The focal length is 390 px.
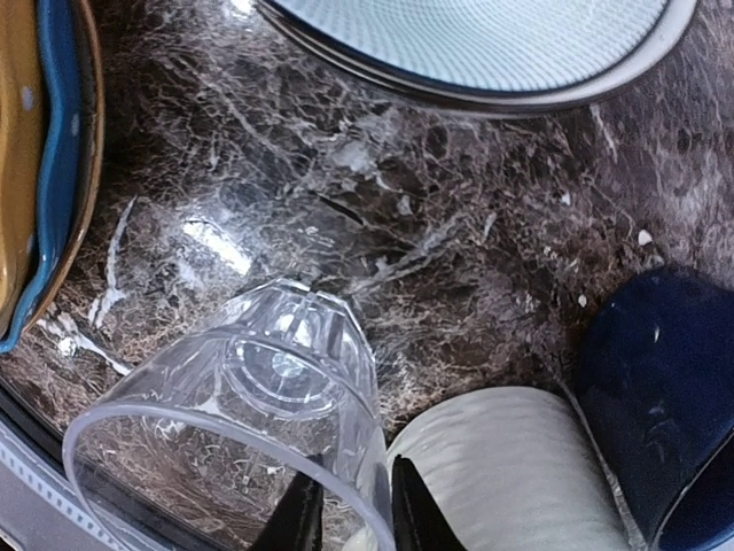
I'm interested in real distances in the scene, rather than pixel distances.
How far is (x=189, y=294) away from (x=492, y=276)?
0.391 feet

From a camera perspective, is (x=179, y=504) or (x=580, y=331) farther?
(x=179, y=504)

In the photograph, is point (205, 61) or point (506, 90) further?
point (205, 61)

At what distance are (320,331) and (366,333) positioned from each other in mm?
21

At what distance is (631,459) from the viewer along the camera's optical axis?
8.9 cm

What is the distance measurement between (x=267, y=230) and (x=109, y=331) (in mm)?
99

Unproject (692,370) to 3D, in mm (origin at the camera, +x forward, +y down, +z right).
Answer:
(80, 26, 94)

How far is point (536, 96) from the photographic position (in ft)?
0.20

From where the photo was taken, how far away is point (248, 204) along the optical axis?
0.14 metres

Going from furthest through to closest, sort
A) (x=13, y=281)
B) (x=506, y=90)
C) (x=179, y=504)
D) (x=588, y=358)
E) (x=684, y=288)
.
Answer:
(x=179, y=504) → (x=588, y=358) → (x=684, y=288) → (x=13, y=281) → (x=506, y=90)

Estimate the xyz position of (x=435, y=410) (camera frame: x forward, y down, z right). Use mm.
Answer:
(153, 55, 32)

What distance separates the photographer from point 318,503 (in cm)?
6.9

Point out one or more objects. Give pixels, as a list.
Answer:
- clear tumbler (287, 367)

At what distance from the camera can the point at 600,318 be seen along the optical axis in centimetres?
13.6

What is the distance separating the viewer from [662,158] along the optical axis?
117mm

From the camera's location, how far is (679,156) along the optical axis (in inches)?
4.56

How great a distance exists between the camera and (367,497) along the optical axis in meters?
0.07

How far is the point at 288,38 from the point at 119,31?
72 mm
